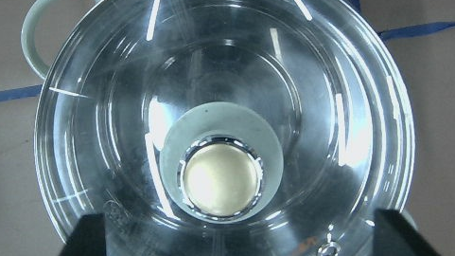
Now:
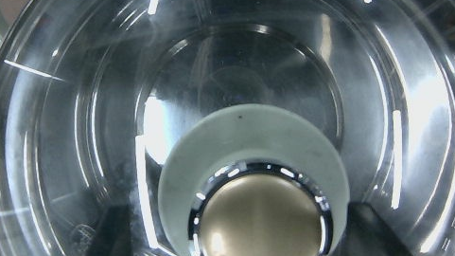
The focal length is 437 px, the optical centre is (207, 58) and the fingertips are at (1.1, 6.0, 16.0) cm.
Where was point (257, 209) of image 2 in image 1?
[219, 165]
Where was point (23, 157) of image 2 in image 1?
[65, 155]
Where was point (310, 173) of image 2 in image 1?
[253, 142]
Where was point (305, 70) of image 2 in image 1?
[267, 71]
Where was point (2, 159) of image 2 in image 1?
[53, 158]
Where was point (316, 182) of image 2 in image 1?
[255, 147]
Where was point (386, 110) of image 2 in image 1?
[330, 94]
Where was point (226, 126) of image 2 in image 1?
[197, 117]
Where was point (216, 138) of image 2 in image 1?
[191, 125]
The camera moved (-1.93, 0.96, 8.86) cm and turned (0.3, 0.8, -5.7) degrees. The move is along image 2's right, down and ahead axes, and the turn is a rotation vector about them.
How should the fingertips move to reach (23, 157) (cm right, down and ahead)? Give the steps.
Match in image 1: (65, 155)
Lens distortion: small
Without the rotation = (65, 155) rotated by (-0.3, -0.8, 5.7) degrees = (49, 143)
Disparity in x = 49 − 23 = 26 px
Pixels from centre = 49 − 207 = -158 px
Depth = (focal length × move right − pixels from centre × move ahead) / disparity = (437 × (-1.93) − (-158) × 8.86) / 26 = (-843.41 − (-1399.88)) / 26 = 556.47 / 26 = 21.4 cm
Right of the camera = (x − centre x) × depth / focal length = (23 − 207) × 21.4 / 437 = -9.0 cm
Down from the camera = (y − centre y) × depth / focal length = (157 − 58) × 21.4 / 437 = 4.8 cm
From the fingertips = (right, down, depth) − fingertips = (-9.0, 4.8, 21.4) − (1.1, 6.0, 16.0) = (-10.1, -1.2, 5.4) cm
Is that point where the fingertips would close? no
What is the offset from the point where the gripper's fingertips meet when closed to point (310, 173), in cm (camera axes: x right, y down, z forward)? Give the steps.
Match in image 1: (253, 142)
Lens distortion: small
Without the rotation = (253, 142) rotated by (-0.3, -0.8, 5.7) degrees = (238, 148)
Disparity in x = 238 − 310 = -72 px
Pixels from centre = 238 − 207 = 31 px
Depth = (focal length × move right − pixels from centre × move ahead) / disparity = (437 × (-1.93) − 31 × 8.86) / (-72) = (-843.41 − 274.66) / (-72) = -1118.07 / (-72) = 15.5 cm
Right of the camera = (x − centre x) × depth / focal length = (310 − 207) × 15.5 / 437 = 3.7 cm
Down from the camera = (y − centre y) × depth / focal length = (173 − 58) × 15.5 / 437 = 4.1 cm
From the fingertips = (right, down, depth) − fingertips = (3.7, 4.1, 15.5) − (1.1, 6.0, 16.0) = (2.6, -1.9, -0.5) cm
Is that point where the fingertips would close? no
